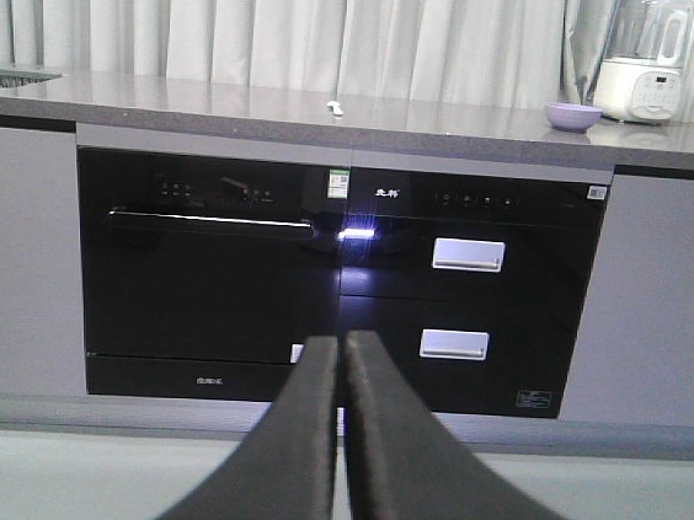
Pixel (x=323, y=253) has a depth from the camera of 138 cm.
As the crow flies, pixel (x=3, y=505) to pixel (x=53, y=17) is 133 cm.
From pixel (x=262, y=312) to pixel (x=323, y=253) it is 21 cm.
